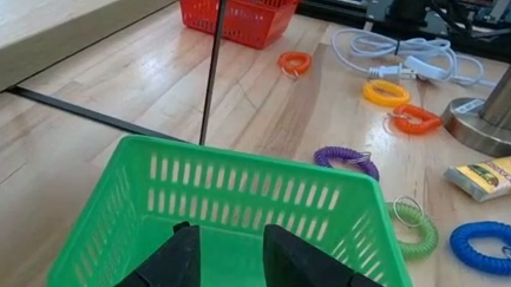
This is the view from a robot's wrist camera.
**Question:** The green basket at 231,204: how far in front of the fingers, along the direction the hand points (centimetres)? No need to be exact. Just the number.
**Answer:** 13

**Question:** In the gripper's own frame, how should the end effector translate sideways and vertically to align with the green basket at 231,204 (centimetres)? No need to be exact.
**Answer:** 1 right / 5 down

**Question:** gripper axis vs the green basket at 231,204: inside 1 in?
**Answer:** no

